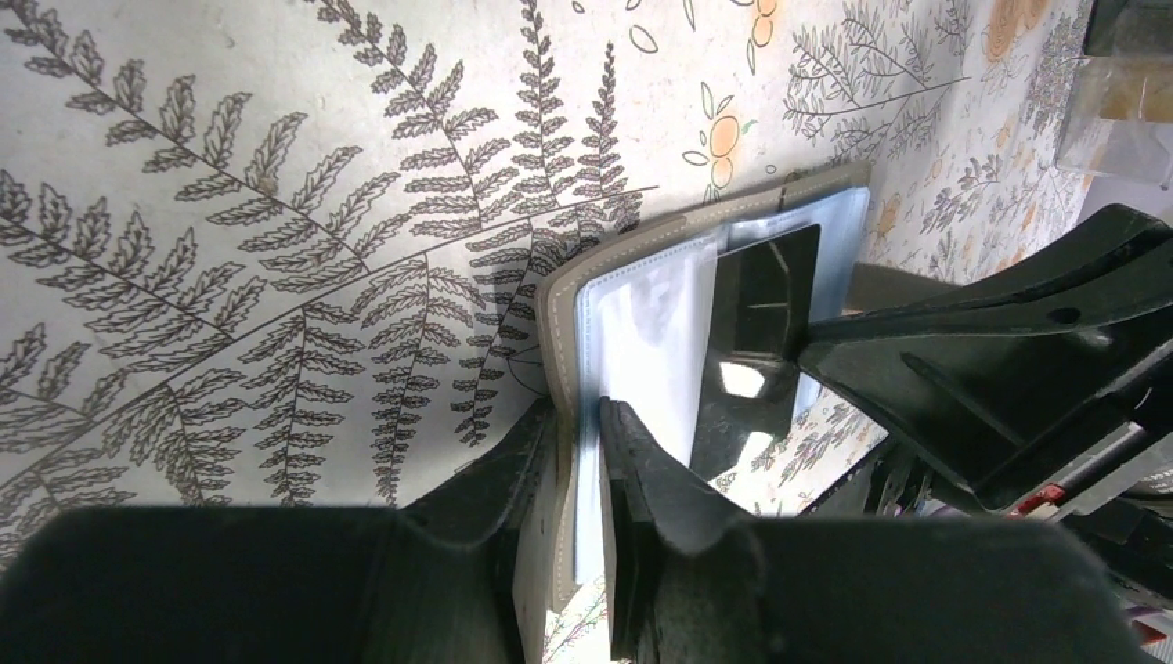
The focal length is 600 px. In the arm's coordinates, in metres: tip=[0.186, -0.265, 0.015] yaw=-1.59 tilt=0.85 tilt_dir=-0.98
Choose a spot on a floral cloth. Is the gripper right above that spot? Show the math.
Floral cloth: pixel (307, 176)
Where the gripper would land: (580, 413)
Offset right in the image ~ -0.053 m
Offset up in the image ~ 0.062 m
Image right, in the arm's axes = (cos(yaw), sin(yaw)) = (cos(-1.59), sin(-1.59)) = (-0.019, -1.000)
Image up, in the arm's axes = (-sin(yaw), cos(yaw)) = (1.000, -0.019)
Move = offset right * image right + offset up * image up = -0.053 * (-0.019, -1.000) + 0.062 * (1.000, -0.019) = (0.063, 0.052) m
Goal = tip + move = (0.186, -0.265) + (0.063, 0.052) = (0.249, -0.213) m
Distance to move = sqrt(0.063**2 + 0.052**2) = 0.082 m
Lined up (within 0.02 m)? 0.082 >= 0.02, so no
